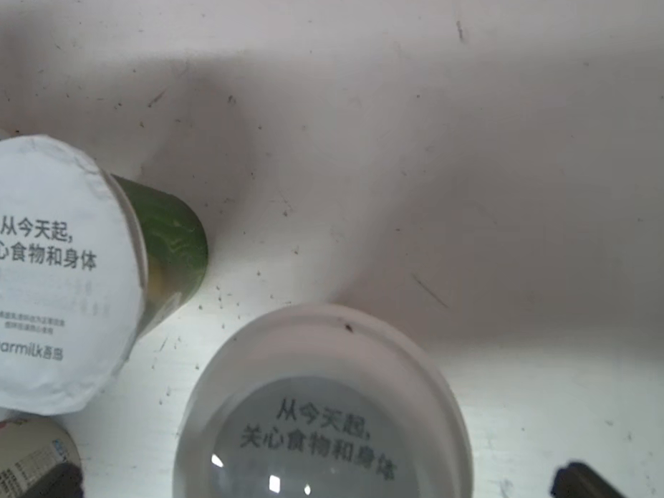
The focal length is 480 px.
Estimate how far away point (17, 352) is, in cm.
13.0
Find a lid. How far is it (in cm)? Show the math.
Pixel: (29, 259)
Edge pixels: (4, 406), (59, 142)
Apparent size = sqrt((59 - 4)**2 + (406 - 142)**2) = 270 px
Real size ~ 6.9 cm
Distance from the camera = focal length * real size / apparent size = 480 * 6.9 / 270 = 12.3 cm
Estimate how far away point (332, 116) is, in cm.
18.2
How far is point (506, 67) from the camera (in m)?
0.171
